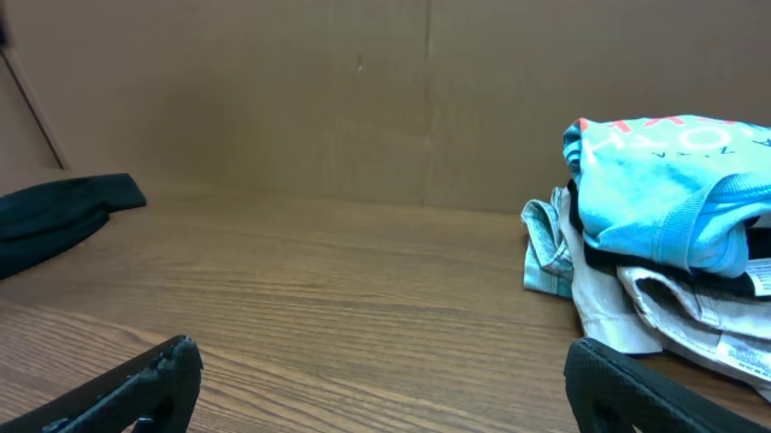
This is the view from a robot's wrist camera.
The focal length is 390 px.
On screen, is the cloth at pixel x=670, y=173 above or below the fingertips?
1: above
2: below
1
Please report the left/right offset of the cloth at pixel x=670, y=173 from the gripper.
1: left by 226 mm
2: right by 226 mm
2
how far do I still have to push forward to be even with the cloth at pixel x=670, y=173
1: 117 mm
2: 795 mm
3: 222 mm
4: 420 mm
3
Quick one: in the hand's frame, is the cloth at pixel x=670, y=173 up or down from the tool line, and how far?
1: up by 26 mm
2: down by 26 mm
2
